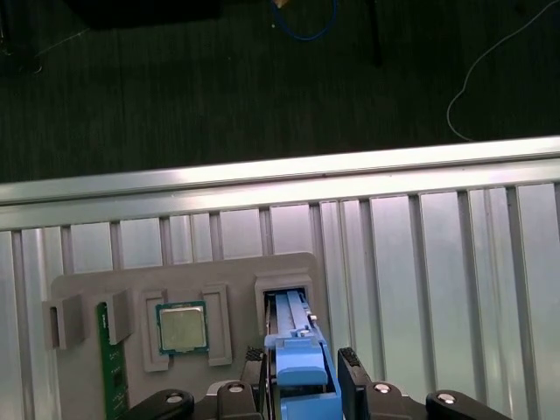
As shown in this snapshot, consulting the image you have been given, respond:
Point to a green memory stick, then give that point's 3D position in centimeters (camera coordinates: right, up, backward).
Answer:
(109,368), at (-12.0, -11.0, -24.2)

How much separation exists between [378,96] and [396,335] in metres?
0.97

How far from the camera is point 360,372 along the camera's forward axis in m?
0.13

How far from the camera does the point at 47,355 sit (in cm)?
26.8

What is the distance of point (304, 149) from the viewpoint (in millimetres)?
1076

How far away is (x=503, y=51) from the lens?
1.11 metres

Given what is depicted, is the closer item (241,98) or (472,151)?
(472,151)

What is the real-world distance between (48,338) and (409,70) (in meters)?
1.17

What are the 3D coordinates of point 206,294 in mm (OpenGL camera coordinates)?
(-55, -59, -255)

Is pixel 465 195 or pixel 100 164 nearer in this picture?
pixel 465 195

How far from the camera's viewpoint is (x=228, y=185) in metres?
0.27

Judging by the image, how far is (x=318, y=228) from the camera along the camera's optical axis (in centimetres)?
27.4

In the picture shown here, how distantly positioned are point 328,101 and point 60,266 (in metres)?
0.97

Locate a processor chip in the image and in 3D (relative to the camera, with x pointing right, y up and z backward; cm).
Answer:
[182,329], at (-7.1, -8.4, -25.0)

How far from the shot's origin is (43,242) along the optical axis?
10.63 inches

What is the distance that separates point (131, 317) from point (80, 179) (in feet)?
0.38

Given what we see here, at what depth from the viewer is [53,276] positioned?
0.27m

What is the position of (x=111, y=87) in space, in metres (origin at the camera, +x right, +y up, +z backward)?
(-0.531, 0.399, -1.081)
